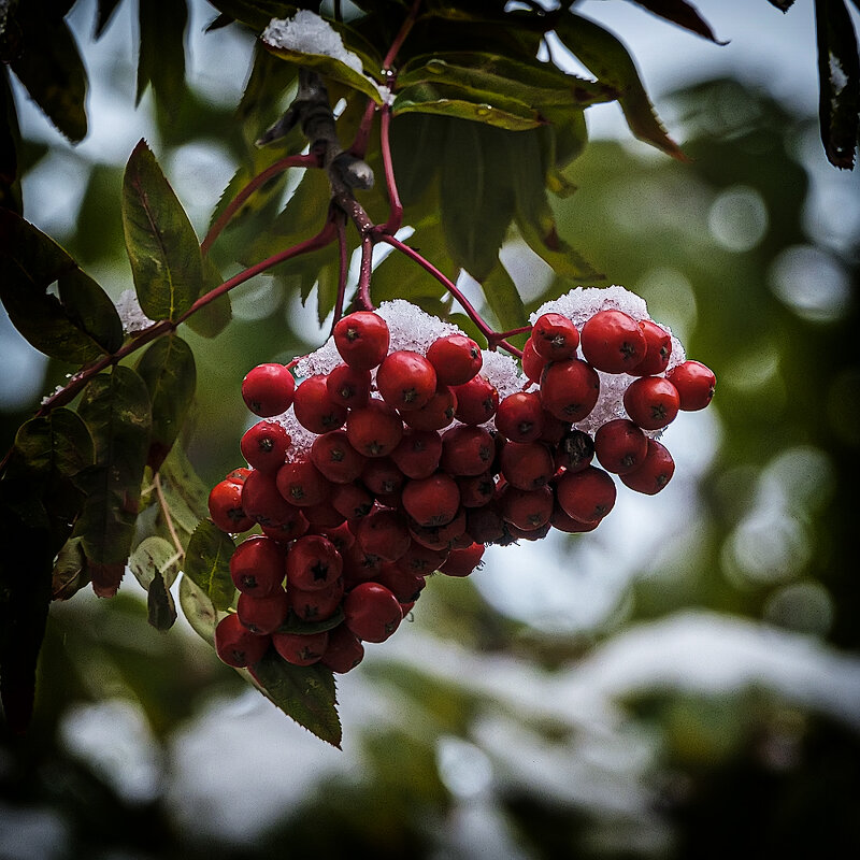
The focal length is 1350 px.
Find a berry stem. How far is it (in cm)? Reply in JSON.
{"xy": [252, 188], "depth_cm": 25.7}
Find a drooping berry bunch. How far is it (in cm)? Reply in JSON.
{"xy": [433, 463], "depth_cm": 20.5}
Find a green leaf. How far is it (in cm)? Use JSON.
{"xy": [113, 472], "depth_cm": 22.1}
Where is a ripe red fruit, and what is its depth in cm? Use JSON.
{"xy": [613, 342], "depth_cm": 20.0}
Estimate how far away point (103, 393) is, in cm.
22.4
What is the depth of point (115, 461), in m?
0.222
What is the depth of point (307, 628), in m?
0.214
